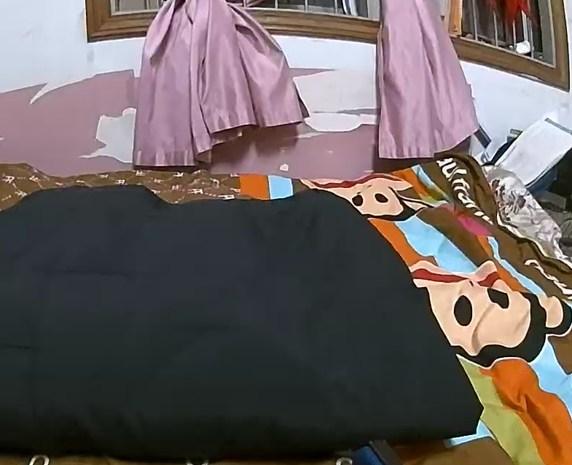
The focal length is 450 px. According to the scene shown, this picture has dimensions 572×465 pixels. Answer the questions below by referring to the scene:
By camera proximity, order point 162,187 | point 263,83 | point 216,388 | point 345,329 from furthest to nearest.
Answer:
point 263,83 > point 162,187 > point 345,329 > point 216,388

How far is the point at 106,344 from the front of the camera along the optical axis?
0.785 ft

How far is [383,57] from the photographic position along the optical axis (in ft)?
4.122

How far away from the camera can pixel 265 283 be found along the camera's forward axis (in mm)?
296

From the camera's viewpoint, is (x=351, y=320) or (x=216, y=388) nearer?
(x=216, y=388)

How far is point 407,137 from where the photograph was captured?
50.37 inches

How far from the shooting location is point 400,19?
1.219 m

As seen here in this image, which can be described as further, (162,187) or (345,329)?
(162,187)

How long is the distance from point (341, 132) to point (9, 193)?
92.1cm

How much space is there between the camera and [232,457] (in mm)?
247

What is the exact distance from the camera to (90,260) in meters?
0.293

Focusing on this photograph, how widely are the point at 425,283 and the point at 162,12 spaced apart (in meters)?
0.986

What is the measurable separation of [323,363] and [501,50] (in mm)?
1493

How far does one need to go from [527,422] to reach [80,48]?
1.305m

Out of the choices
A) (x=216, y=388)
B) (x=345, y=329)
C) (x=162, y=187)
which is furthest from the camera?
(x=162, y=187)

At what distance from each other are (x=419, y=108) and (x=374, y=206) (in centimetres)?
42.0

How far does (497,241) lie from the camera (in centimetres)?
87.3

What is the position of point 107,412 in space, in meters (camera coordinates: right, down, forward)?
(-0.097, 0.100, 0.221)

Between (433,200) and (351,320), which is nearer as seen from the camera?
(351,320)

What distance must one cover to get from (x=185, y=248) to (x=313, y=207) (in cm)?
13.3

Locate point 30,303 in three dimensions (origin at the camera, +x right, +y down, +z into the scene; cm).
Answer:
(-16.4, 4.3, 25.5)

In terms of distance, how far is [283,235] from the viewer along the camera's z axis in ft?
1.151

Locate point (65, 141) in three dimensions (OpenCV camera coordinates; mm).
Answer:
(-620, -286, 1180)
